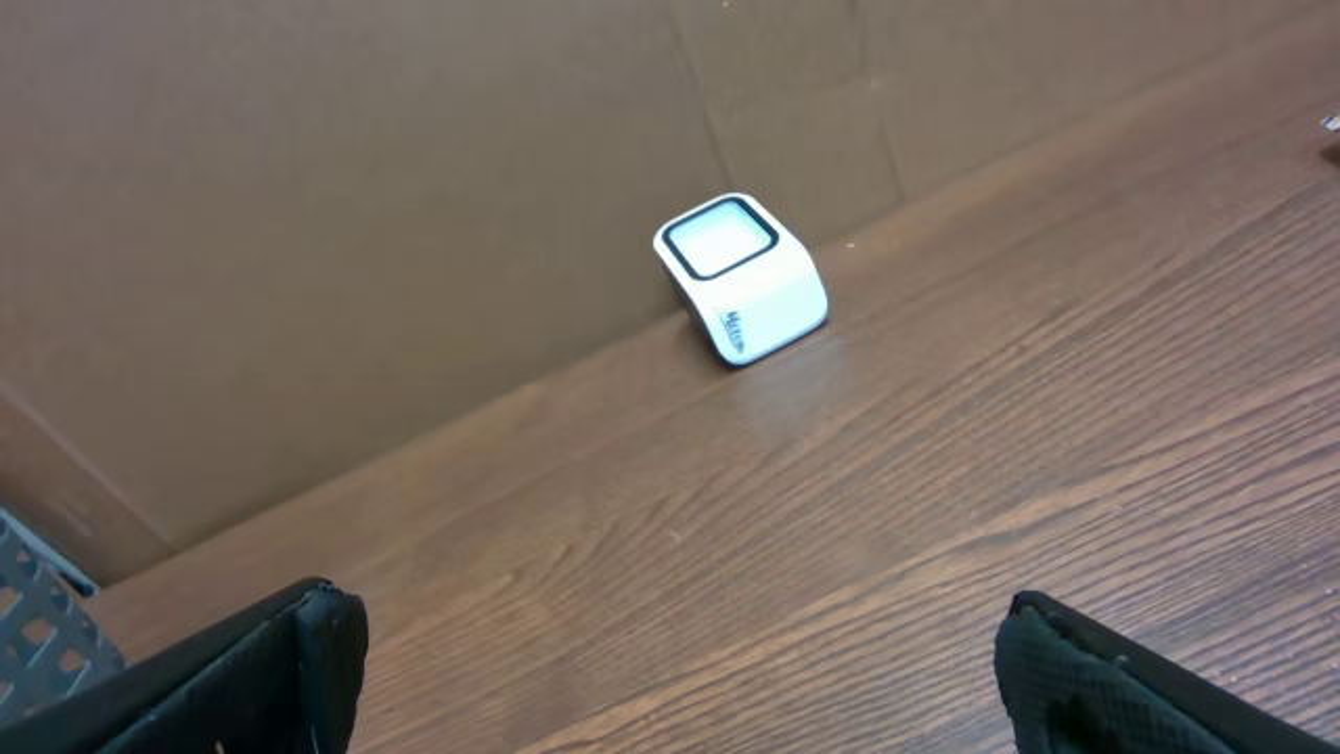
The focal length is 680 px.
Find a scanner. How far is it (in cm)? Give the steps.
Pixel: (738, 281)
Endpoints: (687, 307), (799, 241)
Span in pixels = √((799 - 687)² + (307 - 241)²) = 130 px
Real span ≈ 9.4 cm
Distance = focal length · real span / span in pixels = 680 · 9.4 / 130 = 49.2 cm
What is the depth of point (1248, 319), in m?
0.337
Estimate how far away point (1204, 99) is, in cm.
55.8
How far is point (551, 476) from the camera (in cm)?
48.1
